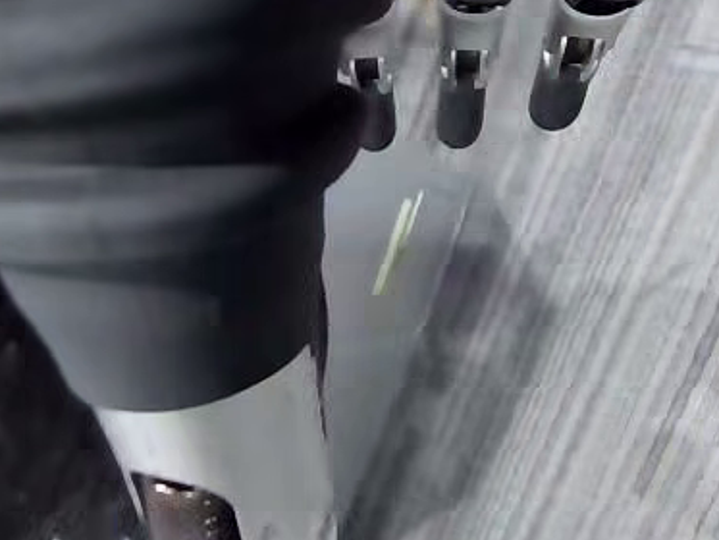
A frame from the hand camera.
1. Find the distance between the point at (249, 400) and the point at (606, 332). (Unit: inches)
22.0 inches
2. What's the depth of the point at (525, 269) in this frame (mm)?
607 millimeters
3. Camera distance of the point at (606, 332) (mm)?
561 millimeters
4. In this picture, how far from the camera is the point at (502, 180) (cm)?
62.6 centimeters
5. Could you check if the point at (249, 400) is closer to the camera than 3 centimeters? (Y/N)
N
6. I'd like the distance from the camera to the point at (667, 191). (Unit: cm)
54.2 centimeters
